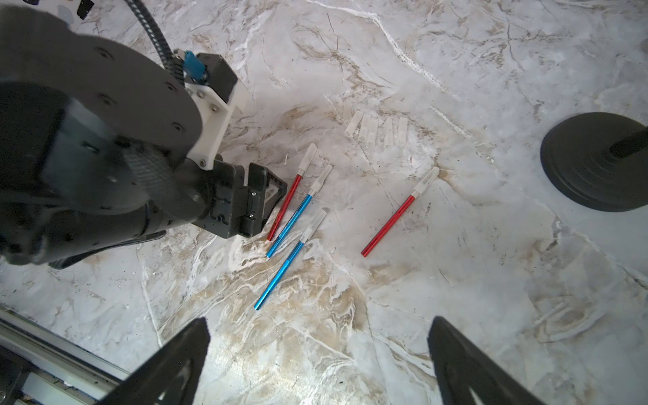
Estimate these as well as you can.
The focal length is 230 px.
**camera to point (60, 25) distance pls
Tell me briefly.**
3.6 in.

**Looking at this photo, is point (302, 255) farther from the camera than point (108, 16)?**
no

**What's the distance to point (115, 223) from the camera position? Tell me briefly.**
About 5.5 in from the camera.

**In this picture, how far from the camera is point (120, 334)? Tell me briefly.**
It's roughly 11.9 in from the lens.

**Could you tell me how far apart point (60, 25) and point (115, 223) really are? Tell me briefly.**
About 3.8 in apart.

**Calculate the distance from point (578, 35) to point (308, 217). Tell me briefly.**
Just about 17.8 in.

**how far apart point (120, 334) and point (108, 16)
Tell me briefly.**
The distance is about 25.9 in.

